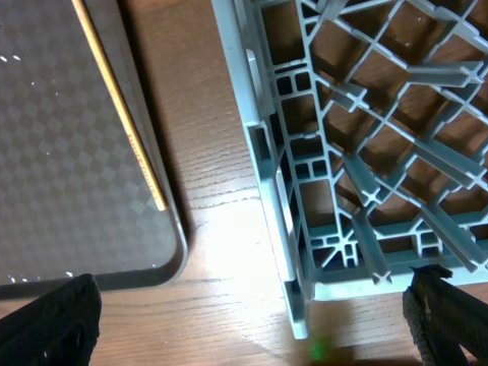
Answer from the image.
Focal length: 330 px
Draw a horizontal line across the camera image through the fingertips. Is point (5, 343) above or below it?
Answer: below
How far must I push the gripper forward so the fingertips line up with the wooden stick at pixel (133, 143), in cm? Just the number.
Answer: 20.2
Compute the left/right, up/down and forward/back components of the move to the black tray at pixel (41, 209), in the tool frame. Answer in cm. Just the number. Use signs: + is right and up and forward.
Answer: (-20.5, -8.9, 21.0)
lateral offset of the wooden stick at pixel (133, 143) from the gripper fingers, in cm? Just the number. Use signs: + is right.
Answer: -10.0
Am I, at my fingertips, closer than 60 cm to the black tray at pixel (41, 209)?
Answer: yes
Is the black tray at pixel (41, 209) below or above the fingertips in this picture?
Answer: above
